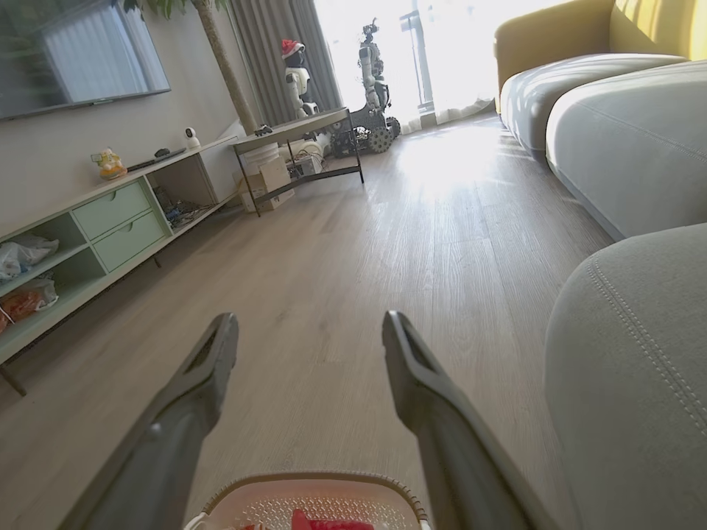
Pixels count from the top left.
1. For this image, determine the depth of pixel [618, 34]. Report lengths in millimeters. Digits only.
2090
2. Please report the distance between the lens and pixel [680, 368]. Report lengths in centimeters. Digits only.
29.3
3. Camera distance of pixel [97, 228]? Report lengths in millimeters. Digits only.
1409
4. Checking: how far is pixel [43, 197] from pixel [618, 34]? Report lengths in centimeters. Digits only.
303.9
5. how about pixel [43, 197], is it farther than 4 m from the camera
No.
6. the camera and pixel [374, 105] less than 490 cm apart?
Yes.
